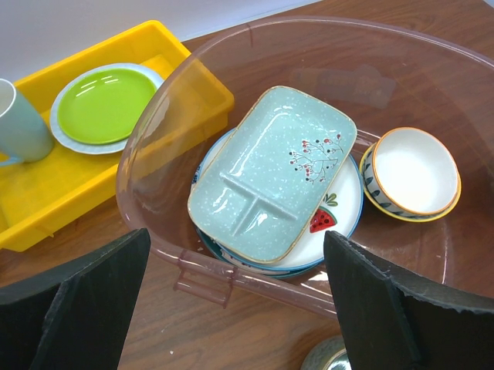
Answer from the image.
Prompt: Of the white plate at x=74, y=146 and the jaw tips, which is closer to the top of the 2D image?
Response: the white plate at x=74, y=146

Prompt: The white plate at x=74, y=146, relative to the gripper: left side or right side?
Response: left

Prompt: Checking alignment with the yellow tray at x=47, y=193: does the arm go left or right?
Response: left

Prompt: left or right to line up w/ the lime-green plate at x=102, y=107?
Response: left

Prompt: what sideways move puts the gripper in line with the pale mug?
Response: 308 millimetres left

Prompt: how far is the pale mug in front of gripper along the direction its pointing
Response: 250 millimetres

